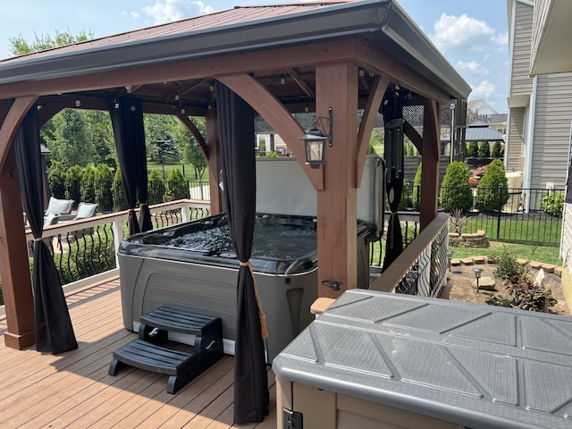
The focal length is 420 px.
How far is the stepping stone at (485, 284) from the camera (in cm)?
575.0
